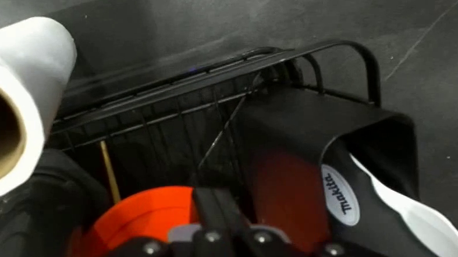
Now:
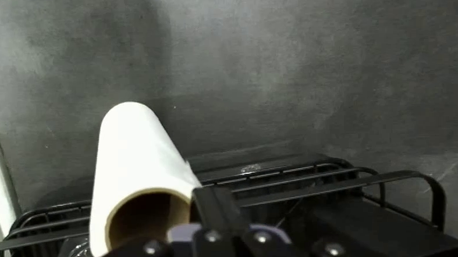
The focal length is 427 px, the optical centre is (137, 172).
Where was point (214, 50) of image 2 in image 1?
out of view
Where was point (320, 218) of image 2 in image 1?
[251, 116]
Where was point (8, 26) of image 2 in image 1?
out of view
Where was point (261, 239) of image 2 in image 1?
on the gripper
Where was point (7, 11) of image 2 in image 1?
out of view
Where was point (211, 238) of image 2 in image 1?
on the gripper
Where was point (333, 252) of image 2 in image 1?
on the gripper
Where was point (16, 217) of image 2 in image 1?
out of view
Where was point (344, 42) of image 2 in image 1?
out of view
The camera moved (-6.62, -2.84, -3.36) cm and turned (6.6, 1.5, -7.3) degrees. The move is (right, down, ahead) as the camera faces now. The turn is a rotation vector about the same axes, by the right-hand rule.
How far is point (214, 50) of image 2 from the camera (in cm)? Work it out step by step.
Same point in image 1: out of view, so can't triangulate
Depth ≈ 35.2 cm
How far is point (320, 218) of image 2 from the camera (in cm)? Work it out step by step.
Same point in image 1: (251, 116)
Lens distortion: small
Without the rotation = (251, 116) rotated by (-6.6, -1.5, 7.3) degrees = (241, 180)
Parallax in x = 241 − 320 = -79 px
Pixels from centre = 241 − 137 = 104 px
Depth = (focal length × move right − pixels from centre × move ahead) ÷ parallax = (427 × (-6.62) − 104 × (-3.36)) ÷ (-79) = (-2826.74 − (-349.44)) ÷ (-79) = -2477.3 ÷ (-79) = 31.4 cm
